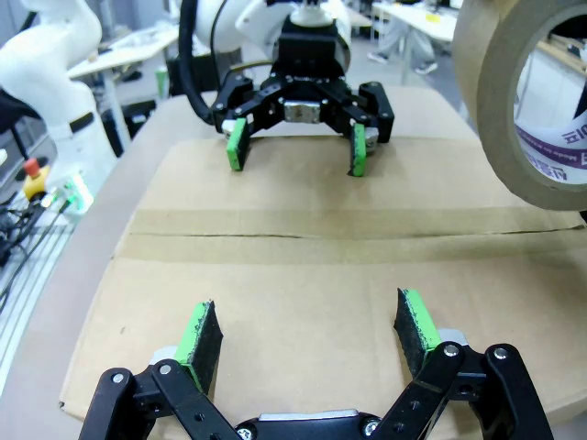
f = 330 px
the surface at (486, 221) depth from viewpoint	0.194 m
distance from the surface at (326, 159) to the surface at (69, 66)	0.529 m
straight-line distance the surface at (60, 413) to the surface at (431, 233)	0.319 m
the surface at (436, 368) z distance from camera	0.086 m
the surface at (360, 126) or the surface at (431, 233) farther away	the surface at (360, 126)
